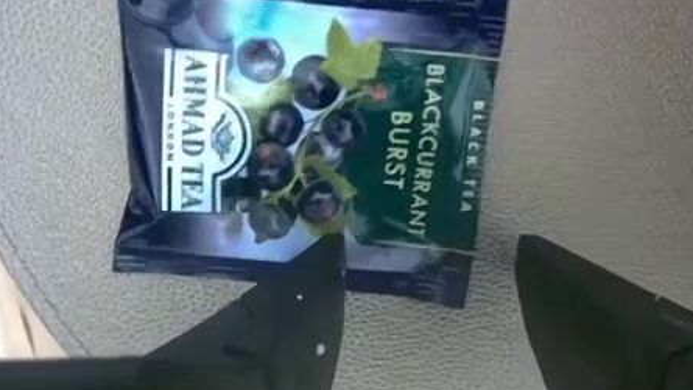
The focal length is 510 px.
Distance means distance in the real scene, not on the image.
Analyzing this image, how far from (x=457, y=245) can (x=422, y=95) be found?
32 millimetres

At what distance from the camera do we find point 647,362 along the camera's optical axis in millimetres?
61

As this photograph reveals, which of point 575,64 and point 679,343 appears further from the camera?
point 575,64

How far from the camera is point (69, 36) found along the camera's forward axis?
4.31 inches

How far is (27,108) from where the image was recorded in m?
0.112

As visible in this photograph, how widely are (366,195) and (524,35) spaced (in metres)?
0.049

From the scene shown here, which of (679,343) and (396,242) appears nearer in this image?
(679,343)

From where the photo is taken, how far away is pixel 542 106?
0.106 metres

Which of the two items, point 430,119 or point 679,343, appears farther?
point 430,119

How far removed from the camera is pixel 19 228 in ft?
0.376

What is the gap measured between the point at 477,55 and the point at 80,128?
0.279 ft

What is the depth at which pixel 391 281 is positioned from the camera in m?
0.108

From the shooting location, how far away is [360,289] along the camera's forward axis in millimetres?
109

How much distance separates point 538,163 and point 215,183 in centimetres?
6.8

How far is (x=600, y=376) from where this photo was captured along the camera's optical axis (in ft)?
0.238

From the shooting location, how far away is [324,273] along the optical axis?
8.5 centimetres

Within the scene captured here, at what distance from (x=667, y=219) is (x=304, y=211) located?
0.080 meters

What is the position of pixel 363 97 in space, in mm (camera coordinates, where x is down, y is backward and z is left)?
(-20, -101, -4)

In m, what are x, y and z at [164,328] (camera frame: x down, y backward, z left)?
(0.029, -0.115, 0.039)

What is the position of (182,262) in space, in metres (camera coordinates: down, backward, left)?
(0.014, -0.108, 0.033)

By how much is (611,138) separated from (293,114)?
69 mm
